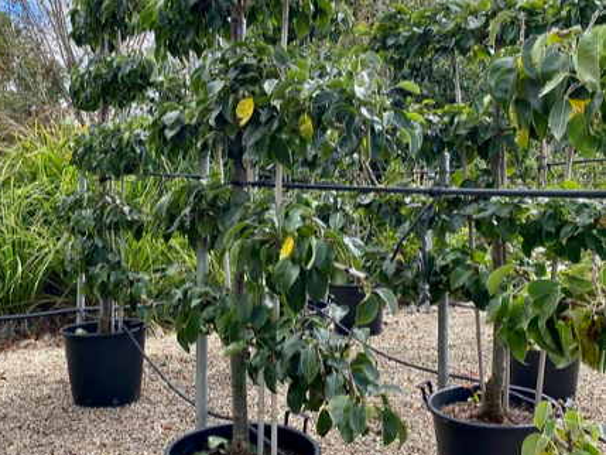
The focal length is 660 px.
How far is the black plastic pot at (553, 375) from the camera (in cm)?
322.3
